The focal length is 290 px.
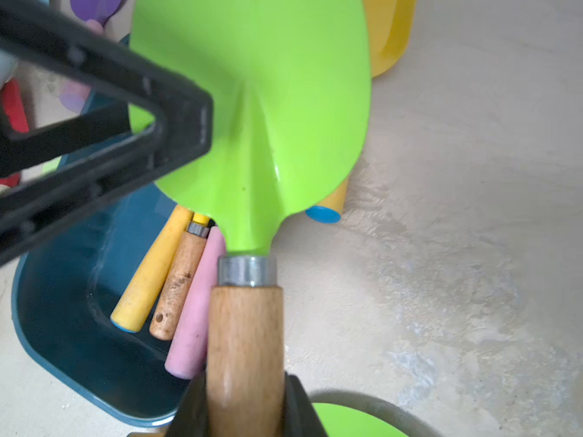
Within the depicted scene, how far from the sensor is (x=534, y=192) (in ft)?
0.768

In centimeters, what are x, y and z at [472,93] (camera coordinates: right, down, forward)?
(13.4, -8.8, 25.2)

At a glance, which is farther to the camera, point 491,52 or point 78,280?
point 491,52

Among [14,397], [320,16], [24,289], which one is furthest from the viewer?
[14,397]

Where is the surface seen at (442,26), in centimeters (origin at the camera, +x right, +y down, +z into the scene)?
(11.9, -14.4, 26.5)

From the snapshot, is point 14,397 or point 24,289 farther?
point 14,397

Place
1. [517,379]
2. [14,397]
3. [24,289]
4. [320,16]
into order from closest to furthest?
[320,16] < [24,289] < [517,379] < [14,397]

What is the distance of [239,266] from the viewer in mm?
85

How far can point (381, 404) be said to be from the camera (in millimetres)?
214

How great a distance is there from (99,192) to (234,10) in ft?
0.206

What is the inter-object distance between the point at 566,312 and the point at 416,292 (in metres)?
0.087

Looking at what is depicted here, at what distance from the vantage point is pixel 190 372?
0.613 ft

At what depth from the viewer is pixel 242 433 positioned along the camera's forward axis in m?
0.074

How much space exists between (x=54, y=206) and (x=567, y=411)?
0.289 meters

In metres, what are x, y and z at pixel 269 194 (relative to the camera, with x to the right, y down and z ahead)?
(-0.008, -0.007, 0.097)

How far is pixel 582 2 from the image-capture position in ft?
0.851

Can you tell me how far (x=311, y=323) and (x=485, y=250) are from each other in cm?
12.9

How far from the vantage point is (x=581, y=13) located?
10.13 inches

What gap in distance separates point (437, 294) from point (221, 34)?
0.210 metres

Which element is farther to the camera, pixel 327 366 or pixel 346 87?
pixel 327 366

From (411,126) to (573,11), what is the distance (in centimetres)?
13.6

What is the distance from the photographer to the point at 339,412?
0.679ft

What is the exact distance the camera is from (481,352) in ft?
0.711
